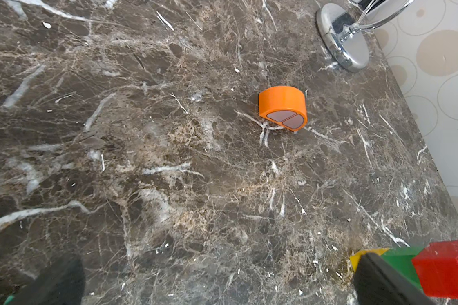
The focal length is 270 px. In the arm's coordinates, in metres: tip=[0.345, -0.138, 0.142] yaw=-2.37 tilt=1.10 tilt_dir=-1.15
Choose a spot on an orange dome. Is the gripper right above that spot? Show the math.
Orange dome: at (283, 108)
Spot straight below the gripper: (111, 277)
Offset right in the picture ≈ 0.160 m
Offset up in the picture ≈ 0.165 m
Picture right, in the arm's axes = (cos(yaw), sin(yaw)) = (cos(-2.37), sin(-2.37)) = (-0.717, -0.697)
Picture up, in the arm's axes = (-sin(yaw), cos(yaw)) = (0.697, -0.717)
Move = offset right × picture right + offset up × picture up = 0.160 × (-0.717, -0.697) + 0.165 × (0.697, -0.717) = (0.000, -0.230) m
Goal = tip + move = (0.345, -0.138) + (0.000, -0.230) = (0.345, -0.368) m
Length of the move = √(0.000² + (-0.230)²) = 0.230 m
Lined up (within 0.02 m)? 0.230 ≥ 0.02, so no
